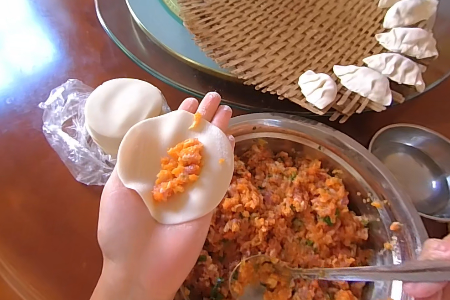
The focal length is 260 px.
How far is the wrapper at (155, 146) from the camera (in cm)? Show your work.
Edge pixels: (115, 166), (234, 166)
True size ≈ 8.8 cm
Size in pixels = 234 − 115 = 119 px
Distance = focal length × true size ÷ size in pixels = 260 × 8.8 ÷ 119 = 19.2 cm
